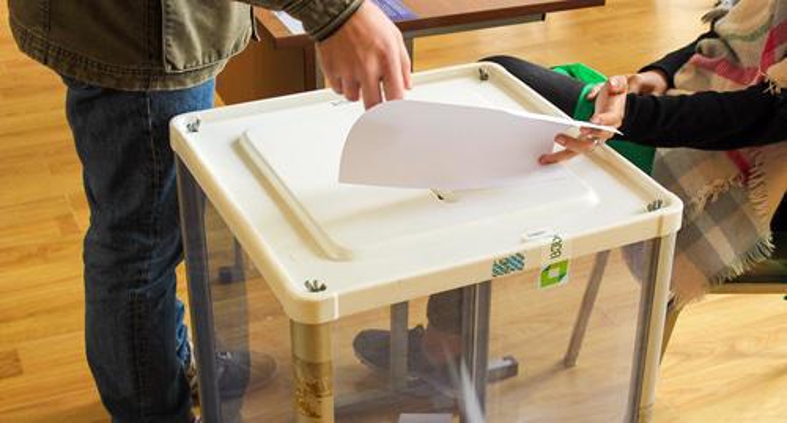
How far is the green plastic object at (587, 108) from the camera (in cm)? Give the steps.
Edge pixels: (571, 63), (647, 174)
True span ≈ 17.6 cm
Span in the image = √((647 − 571)² + (174 − 63)²) = 135 px
Focal length ≈ 1670 px
Depth = focal length × true span / span in the image = 1670 × 17.6 / 135 = 217.7 cm
